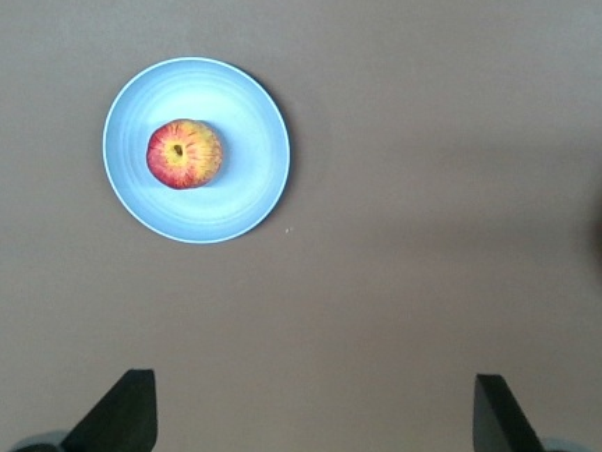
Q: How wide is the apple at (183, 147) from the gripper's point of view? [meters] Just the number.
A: 0.073
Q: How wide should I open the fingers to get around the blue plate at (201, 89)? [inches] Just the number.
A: 7.8
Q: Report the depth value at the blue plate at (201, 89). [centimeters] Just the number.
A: 58.0
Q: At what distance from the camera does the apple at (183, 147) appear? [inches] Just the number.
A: 21.0
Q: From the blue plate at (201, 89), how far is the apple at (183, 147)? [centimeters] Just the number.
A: 8.0
